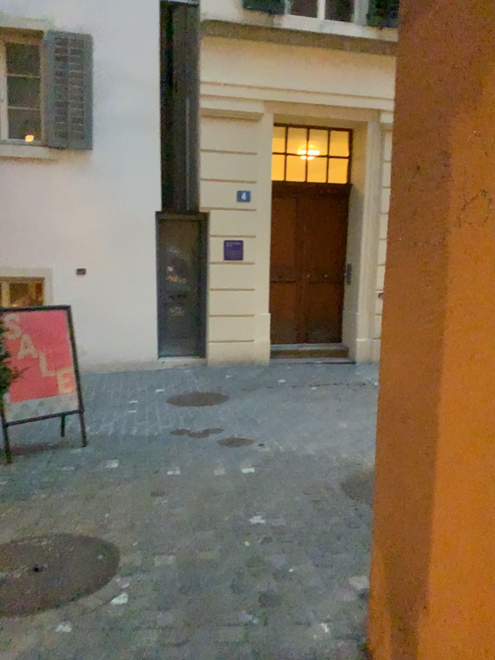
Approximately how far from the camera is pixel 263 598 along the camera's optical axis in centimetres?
221

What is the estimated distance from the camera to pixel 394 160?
162 cm

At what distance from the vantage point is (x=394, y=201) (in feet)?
5.33

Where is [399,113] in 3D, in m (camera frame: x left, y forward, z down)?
(-0.45, 1.61, -0.61)

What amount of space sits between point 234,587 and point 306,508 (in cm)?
90

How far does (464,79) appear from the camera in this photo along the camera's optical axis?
1225 mm

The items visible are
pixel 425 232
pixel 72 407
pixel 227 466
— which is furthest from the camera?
pixel 72 407

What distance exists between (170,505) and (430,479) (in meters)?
2.10

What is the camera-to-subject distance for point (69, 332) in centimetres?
455

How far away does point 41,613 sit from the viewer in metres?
2.11

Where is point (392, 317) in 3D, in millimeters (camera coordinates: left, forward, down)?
(-439, 1649, -17)

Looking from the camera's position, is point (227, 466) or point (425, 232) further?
point (227, 466)

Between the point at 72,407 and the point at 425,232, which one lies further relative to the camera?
the point at 72,407

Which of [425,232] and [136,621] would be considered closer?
[425,232]

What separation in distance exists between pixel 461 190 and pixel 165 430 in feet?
12.6

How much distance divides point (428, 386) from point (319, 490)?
2126 mm

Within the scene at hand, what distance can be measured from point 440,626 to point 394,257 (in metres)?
0.97

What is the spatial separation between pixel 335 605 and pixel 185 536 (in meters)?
0.88

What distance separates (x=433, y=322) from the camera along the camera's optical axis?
1.37 metres

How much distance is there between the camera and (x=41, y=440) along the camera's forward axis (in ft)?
14.4

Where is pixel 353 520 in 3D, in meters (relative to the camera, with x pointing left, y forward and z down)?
(-0.57, 2.93, 1.06)

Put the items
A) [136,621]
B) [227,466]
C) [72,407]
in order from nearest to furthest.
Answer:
[136,621] → [227,466] → [72,407]

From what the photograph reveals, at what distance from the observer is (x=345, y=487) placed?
11.1 ft
